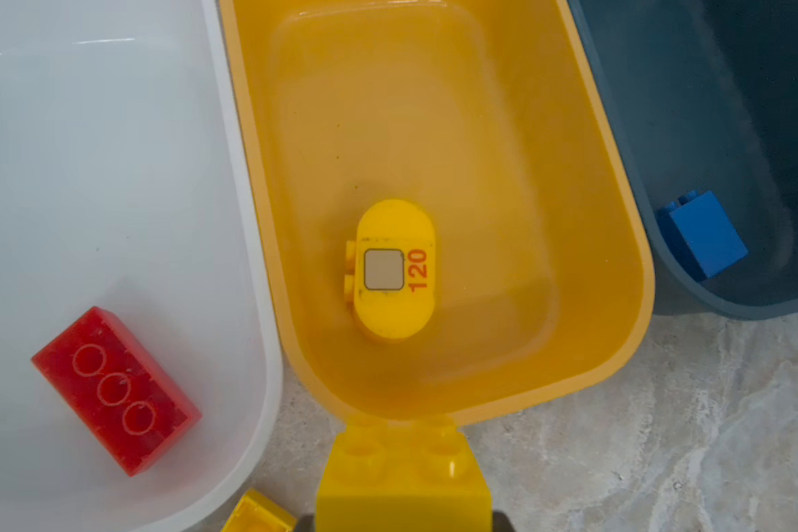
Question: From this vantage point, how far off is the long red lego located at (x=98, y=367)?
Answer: ~200 mm

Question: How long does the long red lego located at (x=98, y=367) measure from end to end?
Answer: ~66 mm

